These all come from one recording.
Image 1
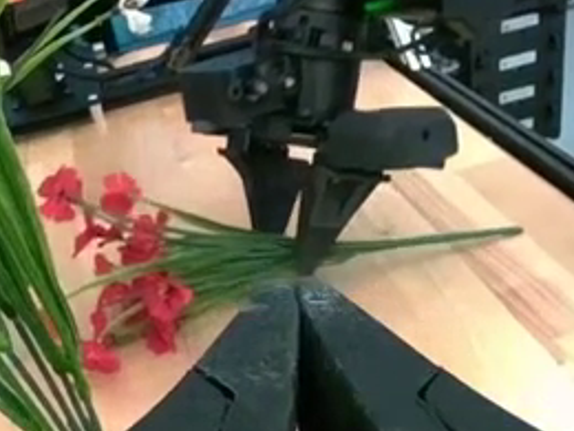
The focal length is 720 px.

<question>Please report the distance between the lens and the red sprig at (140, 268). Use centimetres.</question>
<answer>44.5</answer>
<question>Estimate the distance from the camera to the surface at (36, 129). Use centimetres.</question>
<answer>74.9</answer>
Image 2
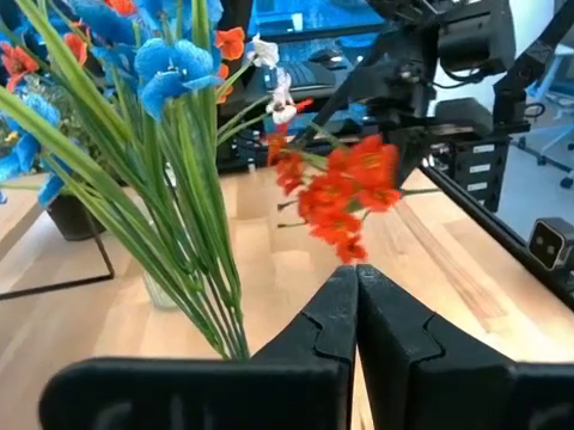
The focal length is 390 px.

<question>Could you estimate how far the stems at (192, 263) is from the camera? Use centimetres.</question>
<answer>19.4</answer>
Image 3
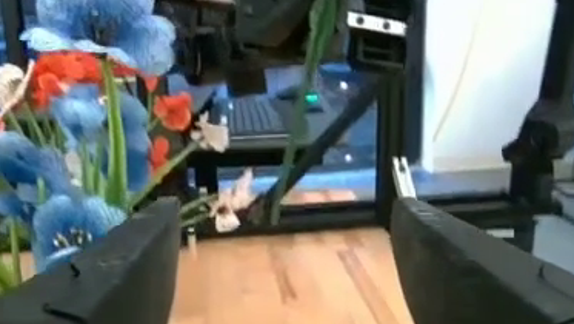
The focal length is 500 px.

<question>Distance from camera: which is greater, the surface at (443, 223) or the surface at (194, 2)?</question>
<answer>surface at (194, 2)</answer>
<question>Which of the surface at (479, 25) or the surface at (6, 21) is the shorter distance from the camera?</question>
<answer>surface at (6, 21)</answer>
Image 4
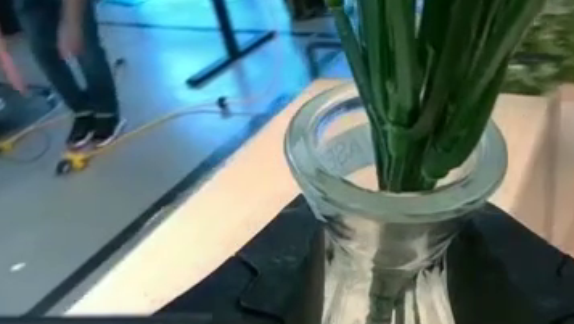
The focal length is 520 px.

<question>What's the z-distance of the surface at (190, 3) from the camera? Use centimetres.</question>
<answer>407.9</answer>
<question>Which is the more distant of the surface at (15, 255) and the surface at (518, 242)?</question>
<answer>surface at (15, 255)</answer>
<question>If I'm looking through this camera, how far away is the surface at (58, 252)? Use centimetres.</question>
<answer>204.3</answer>
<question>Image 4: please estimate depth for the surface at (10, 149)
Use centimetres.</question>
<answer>292.8</answer>
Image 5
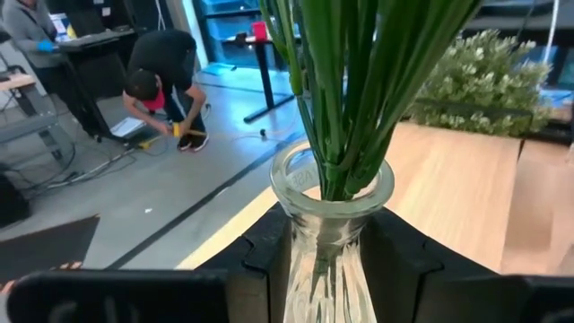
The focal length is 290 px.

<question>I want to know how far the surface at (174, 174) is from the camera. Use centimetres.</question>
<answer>227.8</answer>
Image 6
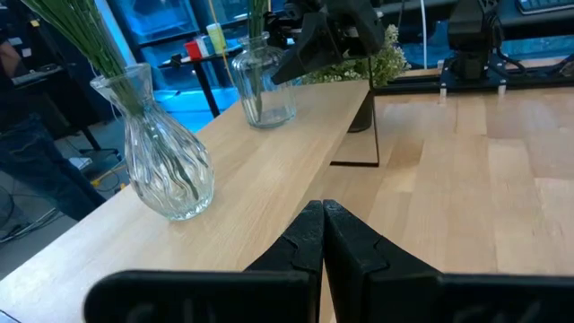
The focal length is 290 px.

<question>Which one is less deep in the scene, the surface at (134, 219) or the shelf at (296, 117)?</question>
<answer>surface at (134, 219)</answer>
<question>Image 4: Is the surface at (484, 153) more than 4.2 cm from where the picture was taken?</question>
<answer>yes</answer>
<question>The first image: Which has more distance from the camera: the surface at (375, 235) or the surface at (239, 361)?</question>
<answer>surface at (375, 235)</answer>
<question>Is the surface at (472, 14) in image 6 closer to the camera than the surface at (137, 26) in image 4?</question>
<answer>yes</answer>
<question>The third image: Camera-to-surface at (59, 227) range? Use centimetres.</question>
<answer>15.2</answer>
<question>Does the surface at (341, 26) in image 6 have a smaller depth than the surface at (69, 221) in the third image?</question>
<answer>no</answer>
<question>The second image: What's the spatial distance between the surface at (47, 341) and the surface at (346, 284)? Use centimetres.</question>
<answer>44.2</answer>
